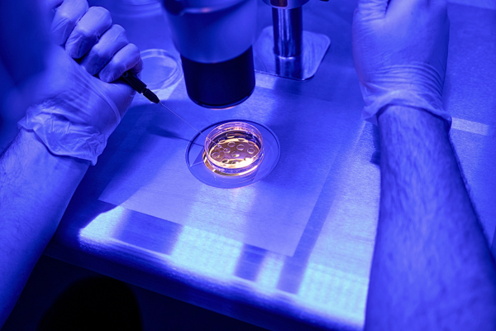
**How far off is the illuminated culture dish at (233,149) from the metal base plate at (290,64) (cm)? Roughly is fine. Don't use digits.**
Thirteen centimetres

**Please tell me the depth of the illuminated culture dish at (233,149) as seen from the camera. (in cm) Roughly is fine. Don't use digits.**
Fifty-nine centimetres

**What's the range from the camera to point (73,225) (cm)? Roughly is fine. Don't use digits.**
Fifty-five centimetres

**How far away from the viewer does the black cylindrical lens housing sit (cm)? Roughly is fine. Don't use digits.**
Fifty-six centimetres

